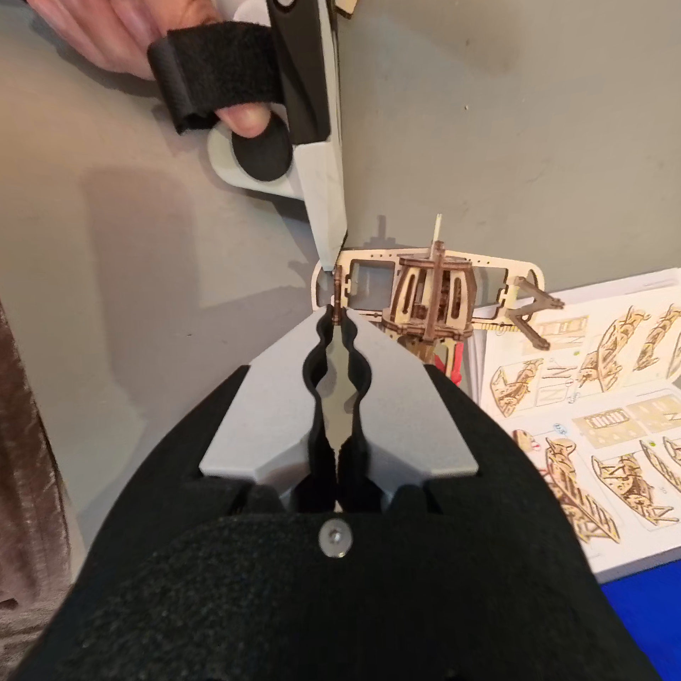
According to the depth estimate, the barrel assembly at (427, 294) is 14 centimeters from the camera.
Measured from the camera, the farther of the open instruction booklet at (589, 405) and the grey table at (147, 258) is the open instruction booklet.
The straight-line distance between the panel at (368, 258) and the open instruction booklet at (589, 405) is 20 centimeters.
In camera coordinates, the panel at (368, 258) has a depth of 16 centimeters.
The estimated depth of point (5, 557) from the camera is 20 centimeters.
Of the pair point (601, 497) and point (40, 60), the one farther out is point (601, 497).
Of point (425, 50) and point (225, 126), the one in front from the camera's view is point (225, 126).
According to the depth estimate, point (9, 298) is 15 centimeters from the camera.
